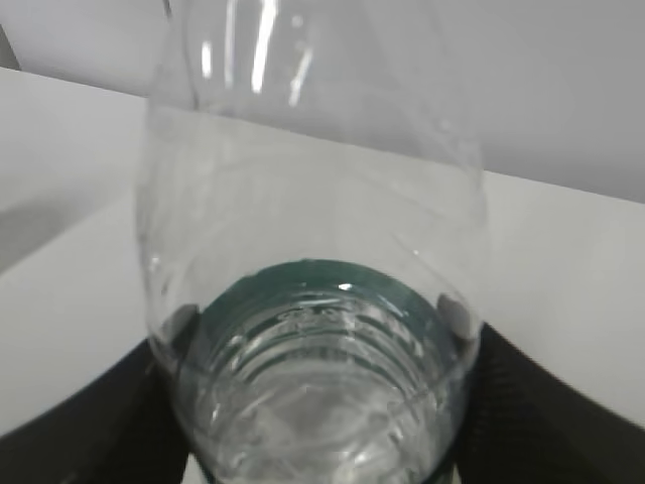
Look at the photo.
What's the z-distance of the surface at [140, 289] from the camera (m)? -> 0.256
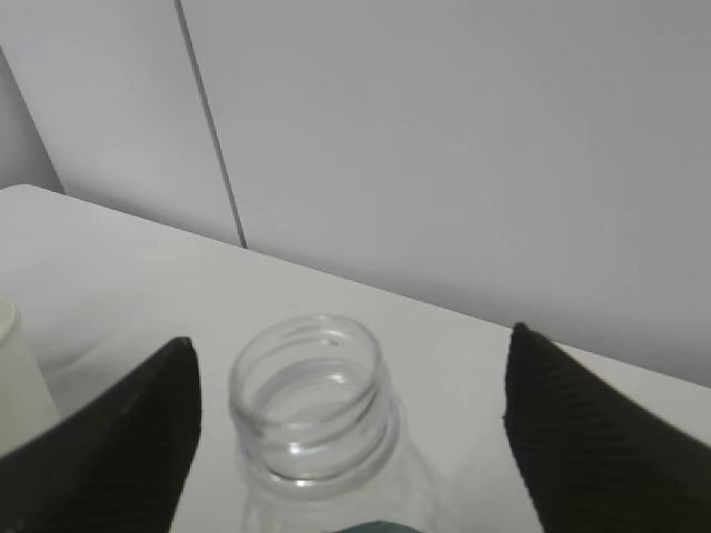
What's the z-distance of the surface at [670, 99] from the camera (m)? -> 0.251
